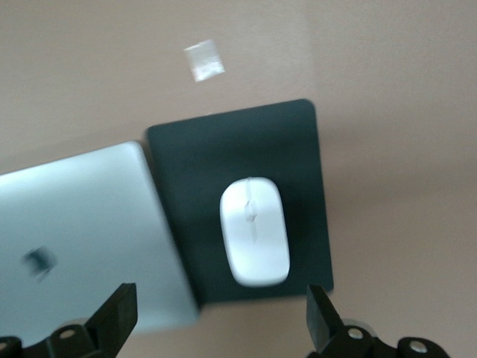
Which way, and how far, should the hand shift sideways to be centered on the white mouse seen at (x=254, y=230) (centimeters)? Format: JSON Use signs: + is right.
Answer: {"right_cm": 2.3}
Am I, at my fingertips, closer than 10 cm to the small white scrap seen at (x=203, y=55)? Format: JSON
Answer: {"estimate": false}
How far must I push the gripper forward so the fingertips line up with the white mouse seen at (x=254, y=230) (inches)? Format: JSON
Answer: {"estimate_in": 4.7}
